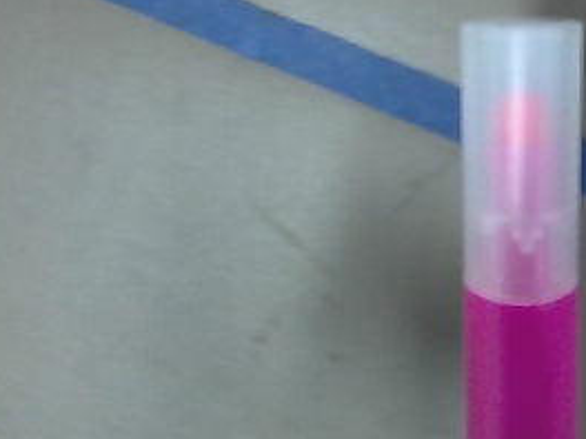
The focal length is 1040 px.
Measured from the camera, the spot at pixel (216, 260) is 20.3 centimeters away.
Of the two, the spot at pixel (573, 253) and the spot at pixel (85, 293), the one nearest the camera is the spot at pixel (573, 253).
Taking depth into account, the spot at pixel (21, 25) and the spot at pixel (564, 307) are 11.3 centimeters apart.
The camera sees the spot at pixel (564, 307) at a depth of 13.8 centimeters.
